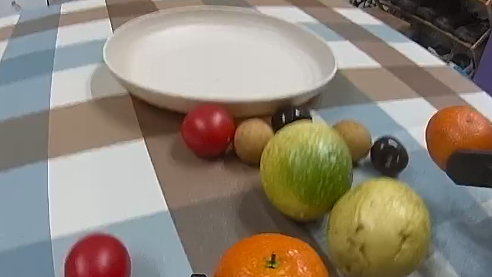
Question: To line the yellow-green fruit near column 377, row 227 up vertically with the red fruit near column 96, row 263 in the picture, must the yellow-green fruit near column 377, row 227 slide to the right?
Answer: no

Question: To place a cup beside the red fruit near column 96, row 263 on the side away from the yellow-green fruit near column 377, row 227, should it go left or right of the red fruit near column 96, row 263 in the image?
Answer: left

